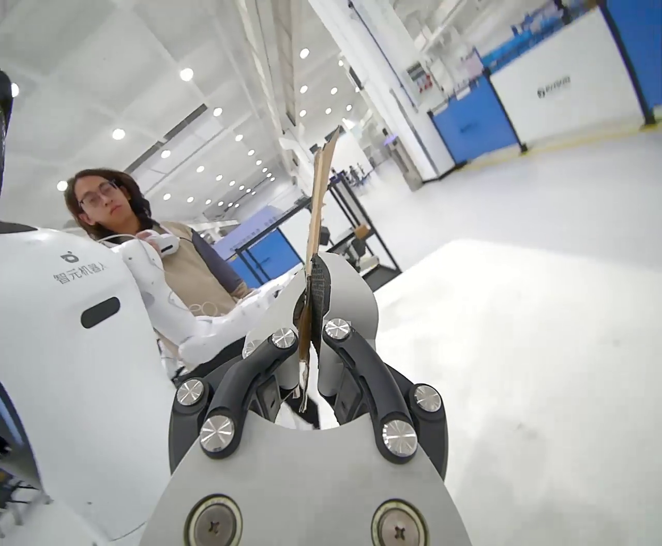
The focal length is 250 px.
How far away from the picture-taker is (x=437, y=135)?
3972 millimetres

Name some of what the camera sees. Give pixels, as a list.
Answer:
- carton (320,196)

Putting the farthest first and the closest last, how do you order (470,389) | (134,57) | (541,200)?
1. (134,57)
2. (541,200)
3. (470,389)

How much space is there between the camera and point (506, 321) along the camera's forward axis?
43.1cm

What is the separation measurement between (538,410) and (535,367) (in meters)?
0.067

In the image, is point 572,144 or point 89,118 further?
point 89,118

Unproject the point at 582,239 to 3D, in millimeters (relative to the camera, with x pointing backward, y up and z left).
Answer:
(-1309, 191, -1546)

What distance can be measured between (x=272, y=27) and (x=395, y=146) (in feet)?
9.076

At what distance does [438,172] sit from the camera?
13.572 feet

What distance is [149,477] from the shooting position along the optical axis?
31.4 cm

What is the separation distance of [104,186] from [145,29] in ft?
10.869

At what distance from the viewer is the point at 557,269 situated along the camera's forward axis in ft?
1.446

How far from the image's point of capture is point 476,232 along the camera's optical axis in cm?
211.4

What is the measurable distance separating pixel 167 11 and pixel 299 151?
3.506 meters

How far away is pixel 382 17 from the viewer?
3.341m

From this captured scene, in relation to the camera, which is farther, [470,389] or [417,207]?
[417,207]

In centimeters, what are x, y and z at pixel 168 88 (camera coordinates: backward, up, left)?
(-355.8, 271.2, 214.6)

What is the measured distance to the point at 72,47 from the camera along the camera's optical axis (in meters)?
2.275
